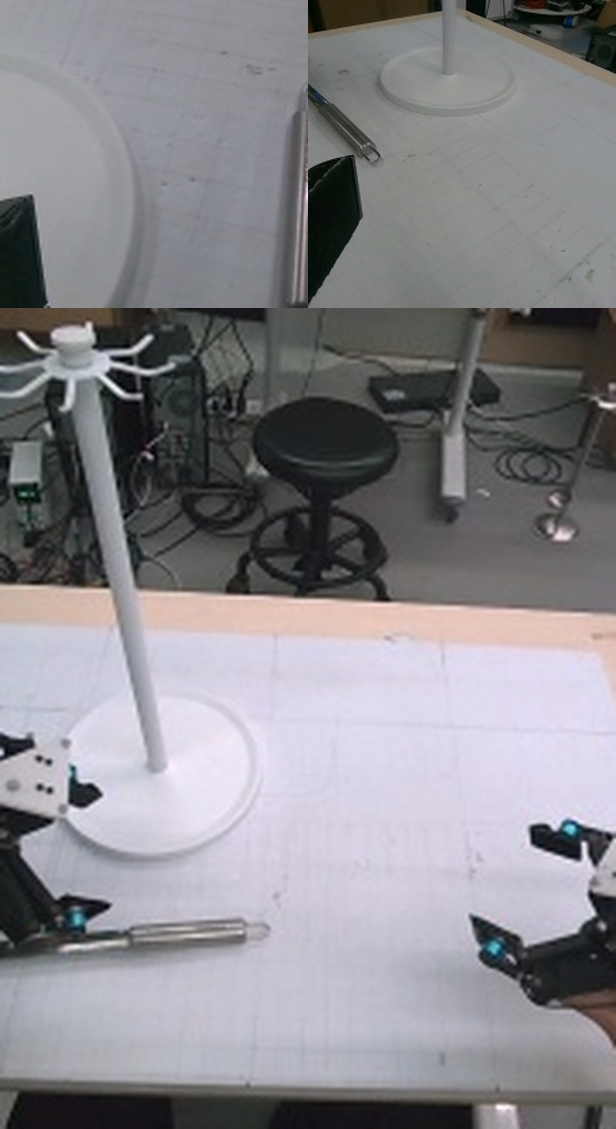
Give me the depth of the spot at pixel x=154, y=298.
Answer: Depth: 0.218 metres.
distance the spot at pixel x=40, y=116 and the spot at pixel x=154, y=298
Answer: Around 0.115 metres.
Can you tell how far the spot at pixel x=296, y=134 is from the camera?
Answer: Roughly 0.230 metres from the viewpoint.
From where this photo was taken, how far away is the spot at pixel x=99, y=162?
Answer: It's 0.245 metres away.
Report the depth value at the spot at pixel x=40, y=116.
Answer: The camera is 0.265 metres from the spot at pixel x=40, y=116.
